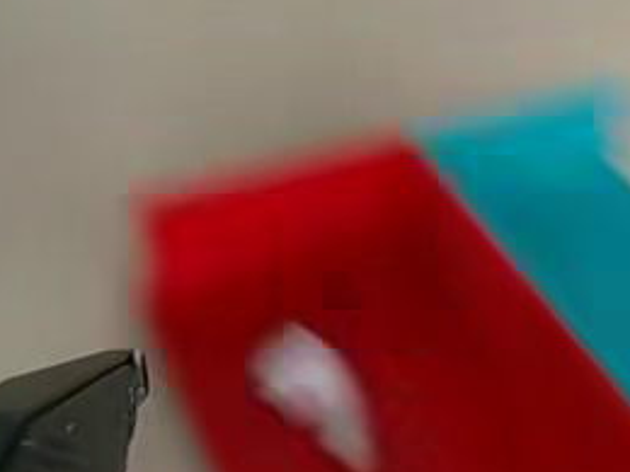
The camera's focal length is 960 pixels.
Question: For this image, is the spot at (119, 386) less than 15 cm away from the camera?
Answer: yes

Question: Straight-line distance, the spot at (517, 318) to the spot at (338, 412)? A rough figure will do.
Answer: 5 cm

Question: distance from the spot at (119, 386) to the spot at (590, 415)? A rough figure will do.
Answer: 14 cm

Question: Say the depth of the spot at (517, 318). A rough figure will do.
Answer: 24 cm

Question: I want to know how far the spot at (456, 318) is from the camera. A rough figure will do.
Answer: 26 cm

Question: If I'm looking through this camera, how far away is the spot at (338, 412)? A rough figure will do.
Answer: 23 cm

Question: Report the depth value at the spot at (267, 458). A rough figure will do.
Answer: 23 cm

